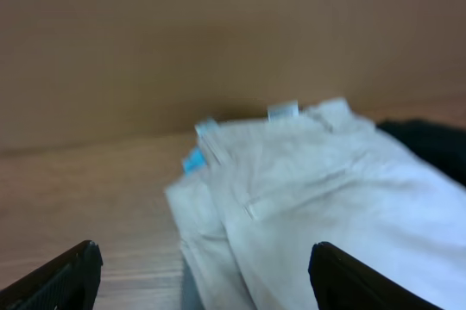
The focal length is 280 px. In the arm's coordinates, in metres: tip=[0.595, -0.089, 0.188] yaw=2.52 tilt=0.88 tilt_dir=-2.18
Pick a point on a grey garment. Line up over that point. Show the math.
Grey garment: pixel (309, 180)
Going straight down, the gripper lands at: (206, 274)
Error right in the image ≈ 0.092 m
Error up in the image ≈ 0.078 m
Image right, in the arm's axes = (cos(yaw), sin(yaw)) = (cos(2.52), sin(2.52)) = (-0.813, 0.582)
Image up, in the arm's axes = (-sin(yaw), cos(yaw)) = (-0.582, -0.813)
Move = error right × image right + error up × image up = 0.092 × (-0.813, 0.582) + 0.078 × (-0.582, -0.813) = (-0.120, -0.010) m
Target = tip + move = (0.595, -0.089) + (-0.120, -0.010) = (0.475, -0.099) m
Distance to move = √((-0.120)² + (-0.010)²) = 0.120 m
Lined up to begin with (within 0.02 m)? 0.120 ≥ 0.02, so no
